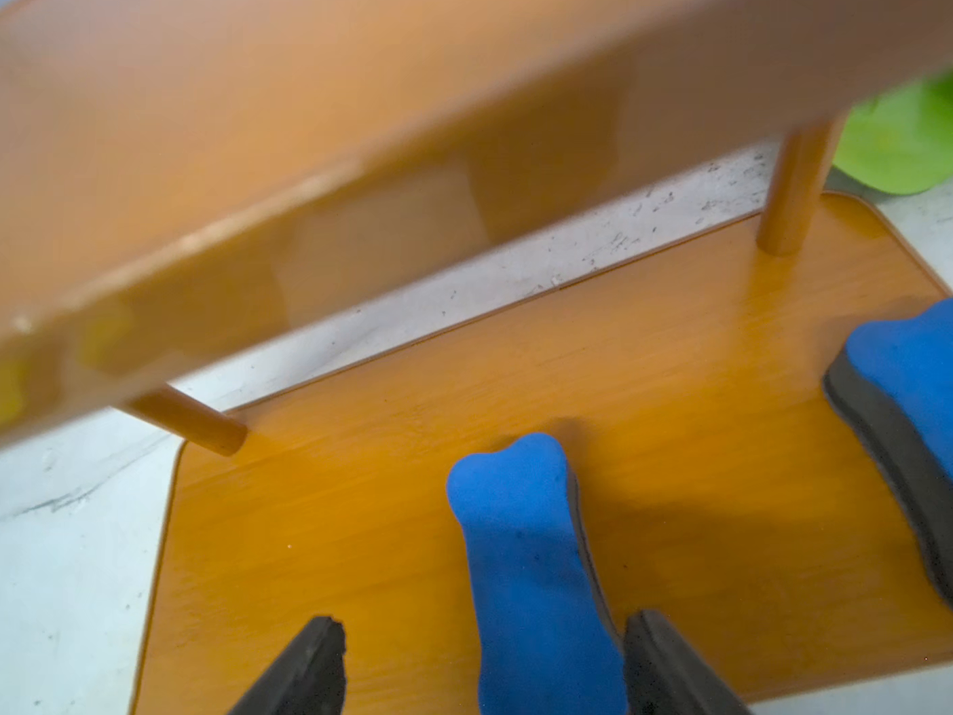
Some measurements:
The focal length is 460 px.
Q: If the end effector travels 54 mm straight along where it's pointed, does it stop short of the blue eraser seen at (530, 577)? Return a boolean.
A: False
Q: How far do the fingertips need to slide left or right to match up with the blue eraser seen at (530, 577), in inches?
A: Right: 0.5 in
